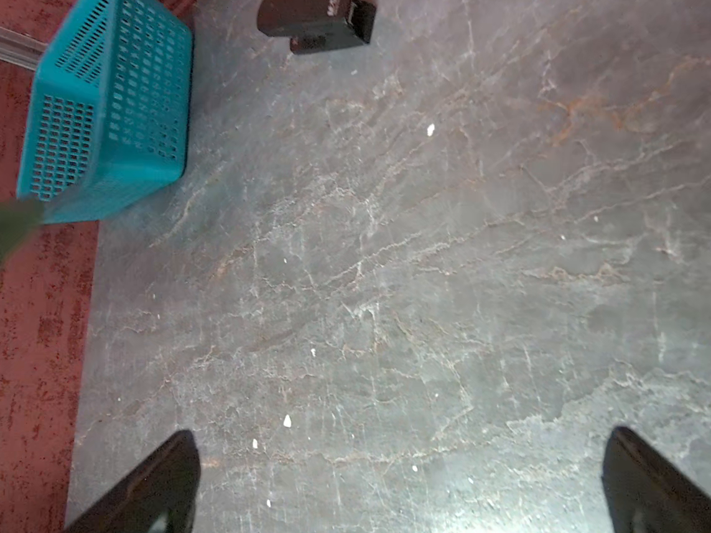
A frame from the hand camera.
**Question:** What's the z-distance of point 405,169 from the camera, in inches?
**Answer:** 11.3

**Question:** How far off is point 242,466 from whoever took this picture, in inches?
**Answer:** 15.4

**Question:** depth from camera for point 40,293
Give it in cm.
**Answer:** 73.3

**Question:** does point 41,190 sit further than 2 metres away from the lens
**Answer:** No

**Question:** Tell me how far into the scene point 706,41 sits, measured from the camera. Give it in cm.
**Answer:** 16.6

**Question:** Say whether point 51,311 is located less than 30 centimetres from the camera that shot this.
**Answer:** No

